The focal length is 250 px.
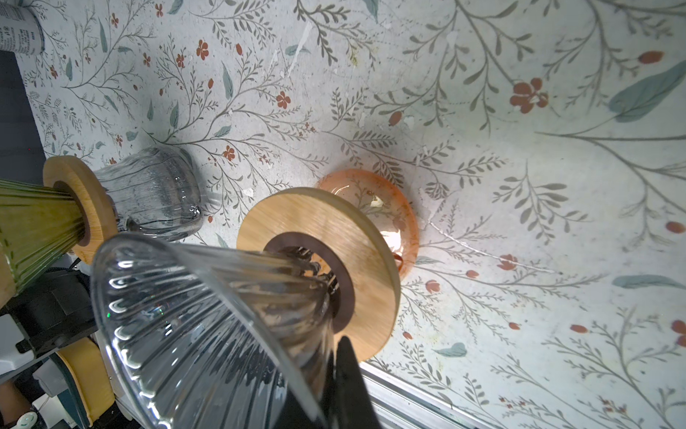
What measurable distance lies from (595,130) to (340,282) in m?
0.166

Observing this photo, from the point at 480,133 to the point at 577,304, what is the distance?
0.416 feet

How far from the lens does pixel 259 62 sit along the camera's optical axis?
0.714 ft

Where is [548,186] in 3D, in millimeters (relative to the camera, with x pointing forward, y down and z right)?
(166, -17, 130)

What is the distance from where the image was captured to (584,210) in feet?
0.534

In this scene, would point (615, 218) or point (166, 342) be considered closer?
point (166, 342)

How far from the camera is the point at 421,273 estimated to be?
0.712 ft

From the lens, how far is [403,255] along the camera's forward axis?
20.9 cm

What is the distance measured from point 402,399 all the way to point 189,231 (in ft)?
0.973

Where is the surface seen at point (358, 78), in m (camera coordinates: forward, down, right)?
(0.190, -0.098, 0.011)

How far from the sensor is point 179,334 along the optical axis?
0.108 meters

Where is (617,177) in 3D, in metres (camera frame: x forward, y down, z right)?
(0.153, -0.020, 0.158)

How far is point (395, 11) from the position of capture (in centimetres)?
16.8

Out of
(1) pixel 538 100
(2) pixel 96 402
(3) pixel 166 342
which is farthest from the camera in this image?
(2) pixel 96 402

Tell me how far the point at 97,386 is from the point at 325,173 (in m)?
0.894

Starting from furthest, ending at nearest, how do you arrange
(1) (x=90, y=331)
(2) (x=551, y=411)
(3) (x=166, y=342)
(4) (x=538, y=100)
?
1. (1) (x=90, y=331)
2. (2) (x=551, y=411)
3. (4) (x=538, y=100)
4. (3) (x=166, y=342)

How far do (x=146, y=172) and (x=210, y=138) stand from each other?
7.2 cm

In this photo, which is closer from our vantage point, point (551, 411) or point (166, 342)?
point (166, 342)

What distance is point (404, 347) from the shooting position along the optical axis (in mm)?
246

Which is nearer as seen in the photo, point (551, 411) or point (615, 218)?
point (615, 218)

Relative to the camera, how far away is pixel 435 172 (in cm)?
18.9

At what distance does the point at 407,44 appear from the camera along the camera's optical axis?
171 millimetres

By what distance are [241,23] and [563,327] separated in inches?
13.37
